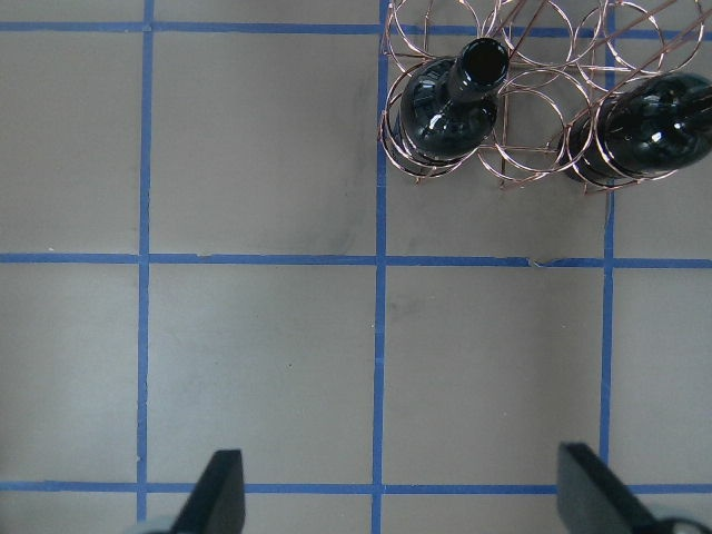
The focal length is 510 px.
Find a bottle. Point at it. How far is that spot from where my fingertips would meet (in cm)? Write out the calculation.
Where the fingertips would meet: at (397, 456), depth: about 16.0 cm
Bottle: at (653, 127), depth: about 37.1 cm
Forward = object depth - fingertip depth = 37.1 - 16.0 = 21.1 cm
Right of the fingertips: about 20.0 cm
Down from the fingertips: about -15.9 cm
Distance = sqrt(forward^2 + right^2 + down^2) = sqrt(21.1^2 + 20.0^2 + (-15.9)^2) = 33.1 cm
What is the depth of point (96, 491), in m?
0.53
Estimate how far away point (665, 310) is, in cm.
53.9
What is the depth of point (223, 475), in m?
0.13
